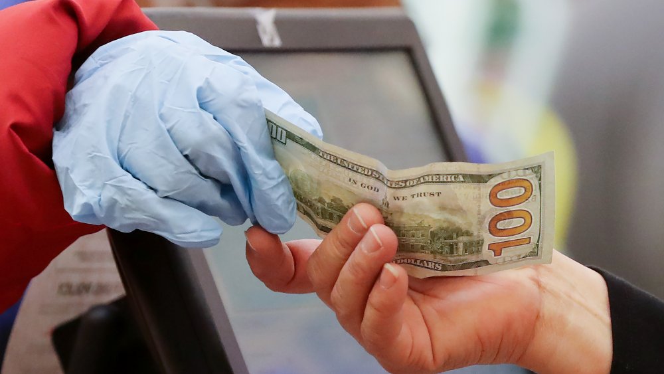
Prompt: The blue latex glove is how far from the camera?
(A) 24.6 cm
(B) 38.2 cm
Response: B

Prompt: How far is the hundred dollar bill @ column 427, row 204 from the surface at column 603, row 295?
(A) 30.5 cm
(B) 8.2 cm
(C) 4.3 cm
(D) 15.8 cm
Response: D

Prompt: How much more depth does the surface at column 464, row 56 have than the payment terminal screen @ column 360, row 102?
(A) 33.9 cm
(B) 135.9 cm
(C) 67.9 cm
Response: A

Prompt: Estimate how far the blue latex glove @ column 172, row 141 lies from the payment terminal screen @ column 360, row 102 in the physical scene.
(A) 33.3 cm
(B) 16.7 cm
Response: A

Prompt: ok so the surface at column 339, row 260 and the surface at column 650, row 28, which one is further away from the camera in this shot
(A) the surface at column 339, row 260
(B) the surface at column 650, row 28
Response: B

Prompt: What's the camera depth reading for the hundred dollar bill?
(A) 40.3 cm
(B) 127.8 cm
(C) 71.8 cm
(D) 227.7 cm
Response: A

